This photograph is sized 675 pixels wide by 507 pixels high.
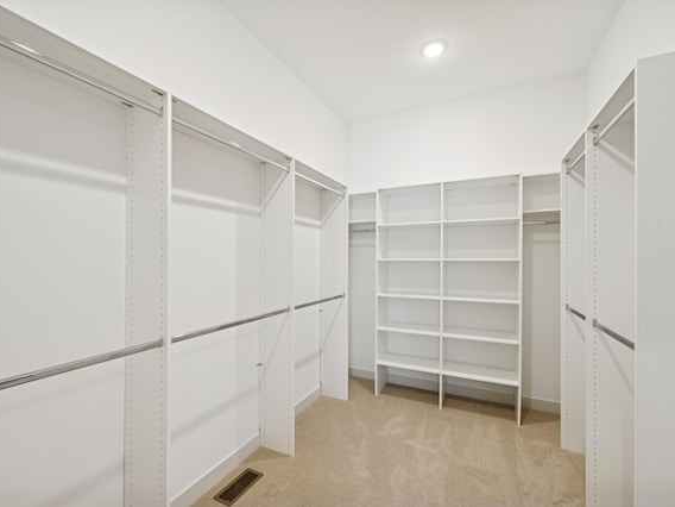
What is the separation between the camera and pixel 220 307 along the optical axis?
6.18 ft

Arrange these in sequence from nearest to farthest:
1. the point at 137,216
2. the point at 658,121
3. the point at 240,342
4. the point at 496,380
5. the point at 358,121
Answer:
the point at 658,121
the point at 137,216
the point at 240,342
the point at 496,380
the point at 358,121

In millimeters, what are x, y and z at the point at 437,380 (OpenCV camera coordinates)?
(1042, 1315, 3128)

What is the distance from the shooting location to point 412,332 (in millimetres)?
2841

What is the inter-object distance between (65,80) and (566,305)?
10.4 feet

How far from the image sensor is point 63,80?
1149mm

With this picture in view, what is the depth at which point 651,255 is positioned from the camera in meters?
1.05

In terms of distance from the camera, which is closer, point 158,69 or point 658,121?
point 658,121

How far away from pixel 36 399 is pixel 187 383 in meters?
0.66

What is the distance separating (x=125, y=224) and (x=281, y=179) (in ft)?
3.36

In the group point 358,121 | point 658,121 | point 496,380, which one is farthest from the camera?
point 358,121

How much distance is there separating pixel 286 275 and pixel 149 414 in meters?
1.08

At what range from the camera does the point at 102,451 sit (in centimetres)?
128

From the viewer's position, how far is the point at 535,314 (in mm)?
2769

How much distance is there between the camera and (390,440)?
2285 mm

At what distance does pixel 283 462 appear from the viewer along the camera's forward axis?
6.64 feet

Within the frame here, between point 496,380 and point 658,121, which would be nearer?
point 658,121

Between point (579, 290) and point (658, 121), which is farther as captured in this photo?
point (579, 290)

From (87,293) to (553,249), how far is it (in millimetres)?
3339

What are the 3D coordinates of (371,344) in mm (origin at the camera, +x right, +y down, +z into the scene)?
(383, 1032, 3411)

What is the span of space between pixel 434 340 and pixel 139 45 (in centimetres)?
318

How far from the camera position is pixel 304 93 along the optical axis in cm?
270

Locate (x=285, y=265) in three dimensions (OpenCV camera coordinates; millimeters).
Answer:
(-362, 87, 2089)
